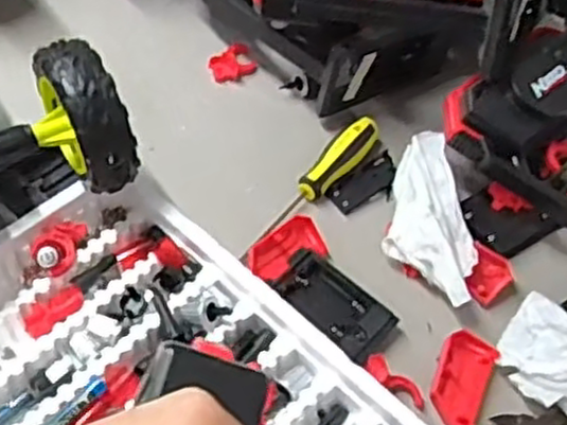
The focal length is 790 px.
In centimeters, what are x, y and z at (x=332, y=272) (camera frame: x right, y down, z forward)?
(3.3, 4.0, 52.8)

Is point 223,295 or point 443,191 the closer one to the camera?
point 223,295

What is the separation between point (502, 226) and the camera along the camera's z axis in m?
0.55

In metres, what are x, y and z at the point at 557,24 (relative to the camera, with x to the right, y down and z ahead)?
(0.200, -0.137, 0.572)

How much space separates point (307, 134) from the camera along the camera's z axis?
59.8cm

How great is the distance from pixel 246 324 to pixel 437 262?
133 millimetres

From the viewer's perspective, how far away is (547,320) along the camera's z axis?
493 millimetres

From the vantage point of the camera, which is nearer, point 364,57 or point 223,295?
point 223,295

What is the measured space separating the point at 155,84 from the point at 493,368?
0.34m

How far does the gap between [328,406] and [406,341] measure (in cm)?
8.2

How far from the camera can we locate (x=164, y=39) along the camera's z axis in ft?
2.19

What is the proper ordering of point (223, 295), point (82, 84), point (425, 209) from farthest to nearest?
point (425, 209), point (223, 295), point (82, 84)

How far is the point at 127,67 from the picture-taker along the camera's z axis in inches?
25.53

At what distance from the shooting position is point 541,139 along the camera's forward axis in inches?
21.22

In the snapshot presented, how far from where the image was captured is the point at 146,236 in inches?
20.09

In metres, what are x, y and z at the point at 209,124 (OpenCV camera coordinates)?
(-0.057, -0.068, 0.606)

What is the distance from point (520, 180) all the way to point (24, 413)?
338 millimetres

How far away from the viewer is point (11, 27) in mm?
653

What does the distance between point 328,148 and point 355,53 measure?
0.07 meters

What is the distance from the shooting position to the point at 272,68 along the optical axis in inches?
25.33

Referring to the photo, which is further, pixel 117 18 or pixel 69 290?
pixel 117 18

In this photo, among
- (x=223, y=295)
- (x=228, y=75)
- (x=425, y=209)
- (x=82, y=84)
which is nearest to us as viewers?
(x=82, y=84)

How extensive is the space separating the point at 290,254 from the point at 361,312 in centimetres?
6.2
